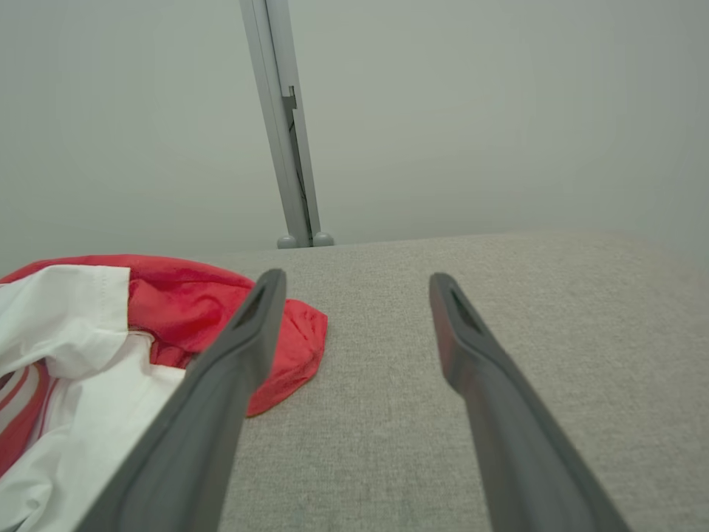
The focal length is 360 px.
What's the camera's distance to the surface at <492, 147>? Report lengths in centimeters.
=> 59.4 centimeters.
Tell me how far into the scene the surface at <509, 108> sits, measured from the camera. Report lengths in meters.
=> 0.562 meters.
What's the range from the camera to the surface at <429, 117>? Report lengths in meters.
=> 0.575 meters.
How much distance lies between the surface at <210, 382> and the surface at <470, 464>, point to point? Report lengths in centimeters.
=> 15.4 centimeters.
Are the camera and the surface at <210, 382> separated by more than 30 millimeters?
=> Yes.
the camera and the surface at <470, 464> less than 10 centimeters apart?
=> No.
